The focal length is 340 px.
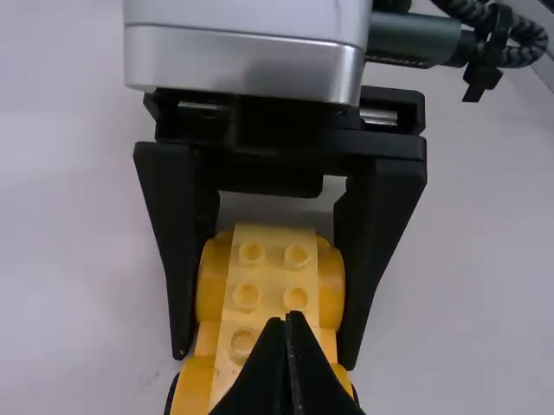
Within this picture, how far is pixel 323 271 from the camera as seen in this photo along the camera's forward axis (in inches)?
5.01

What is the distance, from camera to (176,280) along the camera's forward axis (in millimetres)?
123

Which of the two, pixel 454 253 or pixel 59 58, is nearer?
pixel 454 253

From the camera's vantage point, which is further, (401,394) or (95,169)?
(95,169)

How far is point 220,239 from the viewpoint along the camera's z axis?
0.13 metres

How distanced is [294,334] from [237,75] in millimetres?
62

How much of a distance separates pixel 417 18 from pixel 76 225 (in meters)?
0.17

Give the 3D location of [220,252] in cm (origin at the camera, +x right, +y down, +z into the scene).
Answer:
(-2.4, 1.6, 12.8)

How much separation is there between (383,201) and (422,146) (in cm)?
2.3

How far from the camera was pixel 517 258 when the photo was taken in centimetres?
18.4

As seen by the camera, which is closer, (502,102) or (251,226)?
(251,226)

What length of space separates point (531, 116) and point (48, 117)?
0.36 meters

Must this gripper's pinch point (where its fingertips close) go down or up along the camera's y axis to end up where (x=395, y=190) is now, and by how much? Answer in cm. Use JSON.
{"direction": "up", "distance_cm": 4.1}

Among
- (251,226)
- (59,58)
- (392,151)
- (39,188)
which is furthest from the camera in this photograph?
(59,58)

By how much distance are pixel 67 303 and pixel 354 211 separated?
12.8 cm

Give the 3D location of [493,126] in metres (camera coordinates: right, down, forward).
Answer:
(0.161, -0.065, 0.257)

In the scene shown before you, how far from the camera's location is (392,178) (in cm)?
10.7

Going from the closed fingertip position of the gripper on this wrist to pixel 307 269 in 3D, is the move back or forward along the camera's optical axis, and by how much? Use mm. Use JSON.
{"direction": "forward", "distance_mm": 27}

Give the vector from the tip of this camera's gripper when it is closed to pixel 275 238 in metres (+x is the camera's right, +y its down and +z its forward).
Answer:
(-0.004, -0.024, 0.034)

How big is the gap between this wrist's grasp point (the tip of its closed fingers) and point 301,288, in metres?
0.03

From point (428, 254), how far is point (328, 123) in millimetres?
104

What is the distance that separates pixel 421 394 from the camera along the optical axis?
137mm

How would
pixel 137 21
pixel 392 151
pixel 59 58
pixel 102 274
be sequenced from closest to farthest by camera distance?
pixel 137 21 < pixel 392 151 < pixel 102 274 < pixel 59 58

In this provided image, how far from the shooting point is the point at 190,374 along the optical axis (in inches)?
4.14

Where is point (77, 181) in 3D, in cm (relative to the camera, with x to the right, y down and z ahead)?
(-11.5, -1.6, 18.6)

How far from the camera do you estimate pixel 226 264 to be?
125mm

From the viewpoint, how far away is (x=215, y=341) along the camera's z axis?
0.12m
